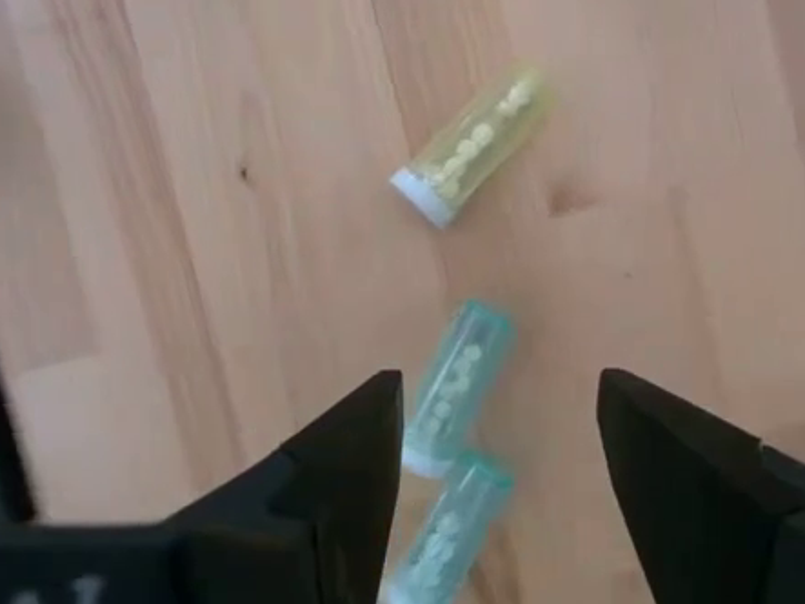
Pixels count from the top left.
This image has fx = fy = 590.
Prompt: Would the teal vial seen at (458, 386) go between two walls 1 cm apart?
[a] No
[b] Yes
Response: a

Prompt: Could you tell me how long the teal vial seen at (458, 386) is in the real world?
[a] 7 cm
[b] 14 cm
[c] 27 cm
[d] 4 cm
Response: a

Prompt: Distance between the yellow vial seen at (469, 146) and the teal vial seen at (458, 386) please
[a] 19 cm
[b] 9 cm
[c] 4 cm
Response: b

